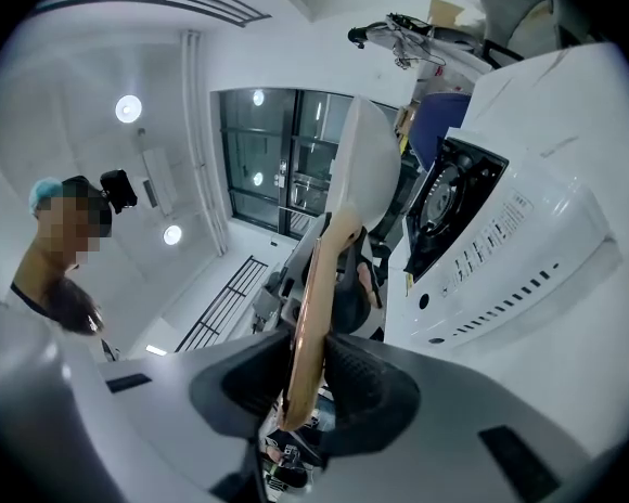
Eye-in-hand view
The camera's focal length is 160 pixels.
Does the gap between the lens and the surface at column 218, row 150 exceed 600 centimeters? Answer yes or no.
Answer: no
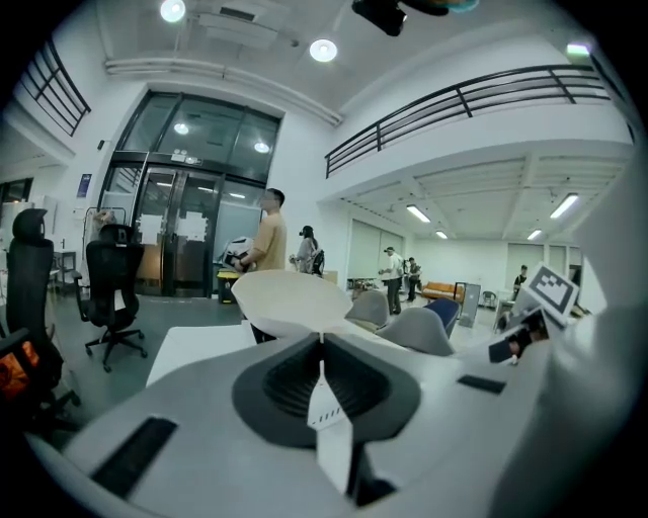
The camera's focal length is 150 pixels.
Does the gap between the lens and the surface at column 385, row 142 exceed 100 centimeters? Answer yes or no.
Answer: yes
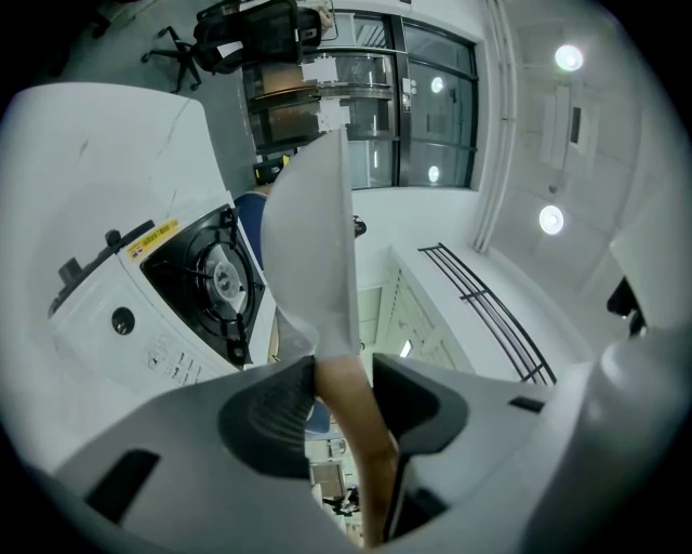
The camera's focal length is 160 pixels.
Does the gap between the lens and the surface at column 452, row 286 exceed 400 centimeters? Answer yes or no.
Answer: no
